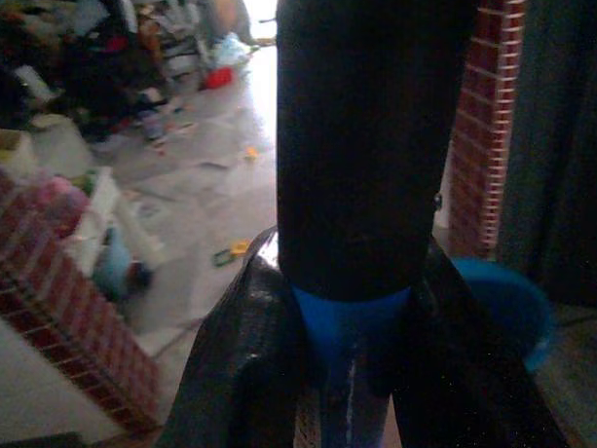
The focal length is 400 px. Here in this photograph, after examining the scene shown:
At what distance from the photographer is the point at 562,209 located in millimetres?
811

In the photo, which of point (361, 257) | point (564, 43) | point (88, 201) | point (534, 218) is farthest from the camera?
point (88, 201)

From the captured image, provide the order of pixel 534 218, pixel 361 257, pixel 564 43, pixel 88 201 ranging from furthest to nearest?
1. pixel 88 201
2. pixel 534 218
3. pixel 564 43
4. pixel 361 257

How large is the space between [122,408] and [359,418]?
1001 millimetres

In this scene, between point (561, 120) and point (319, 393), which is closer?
point (319, 393)

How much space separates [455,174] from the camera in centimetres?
93.1

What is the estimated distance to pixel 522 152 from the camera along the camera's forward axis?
0.74 m

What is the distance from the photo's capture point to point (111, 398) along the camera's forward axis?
0.88m

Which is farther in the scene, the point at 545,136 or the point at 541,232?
the point at 541,232

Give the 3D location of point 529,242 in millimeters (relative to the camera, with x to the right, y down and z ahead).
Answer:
(526, 43, 901)

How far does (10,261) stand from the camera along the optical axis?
65.6 centimetres

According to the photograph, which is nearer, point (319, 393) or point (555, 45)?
point (319, 393)

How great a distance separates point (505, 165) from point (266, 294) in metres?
0.82

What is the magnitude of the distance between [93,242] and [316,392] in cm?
109.9

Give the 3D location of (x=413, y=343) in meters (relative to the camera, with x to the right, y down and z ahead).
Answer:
(0.018, 0.019, 0.063)

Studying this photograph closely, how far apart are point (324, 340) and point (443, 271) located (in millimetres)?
23

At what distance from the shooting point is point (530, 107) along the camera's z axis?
0.68 m

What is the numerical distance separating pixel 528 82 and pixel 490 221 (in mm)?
308

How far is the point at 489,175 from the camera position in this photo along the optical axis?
2.603 feet

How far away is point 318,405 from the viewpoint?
0.08 meters

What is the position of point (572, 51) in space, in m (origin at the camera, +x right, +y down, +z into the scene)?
(0.436, -0.275, 0.626)

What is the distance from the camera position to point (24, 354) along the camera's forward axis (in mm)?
752

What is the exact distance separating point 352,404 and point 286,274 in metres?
0.03
